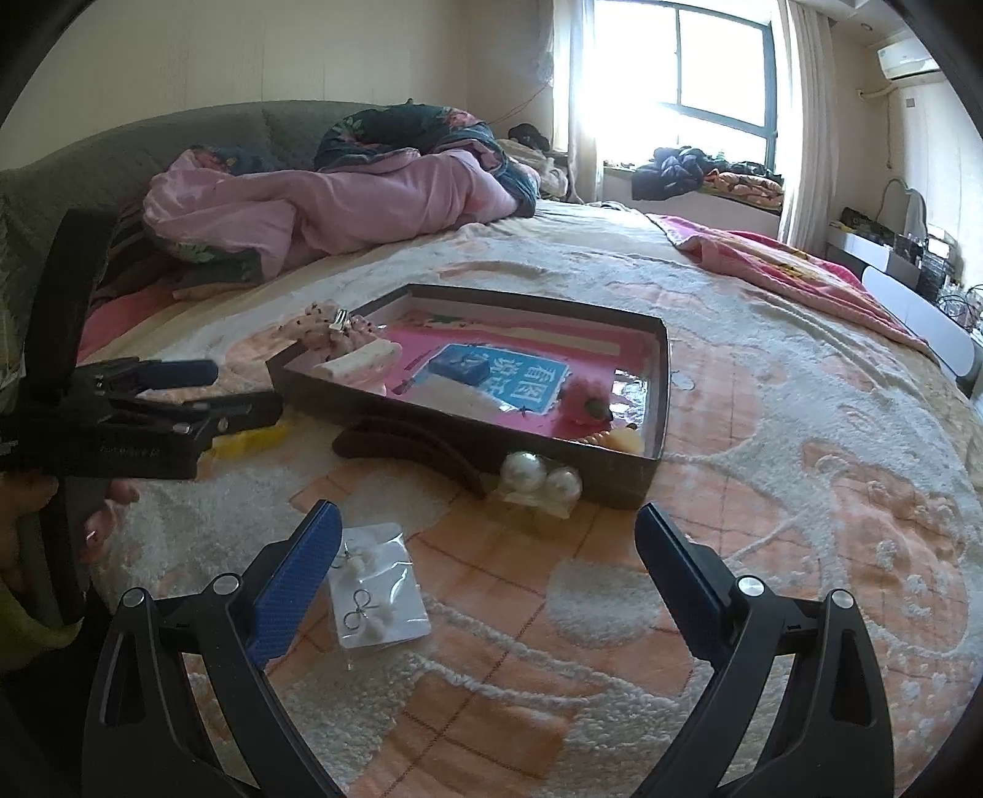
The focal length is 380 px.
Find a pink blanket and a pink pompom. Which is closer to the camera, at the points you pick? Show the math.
Pink blanket: at (752, 264), depth ≈ 61.4 cm
Pink pompom: at (585, 397), depth ≈ 24.4 cm
Comparison: 24.4 < 61.4
Closer: pink pompom
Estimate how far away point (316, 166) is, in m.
0.95
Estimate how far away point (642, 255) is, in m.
0.71
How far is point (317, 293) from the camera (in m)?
0.54
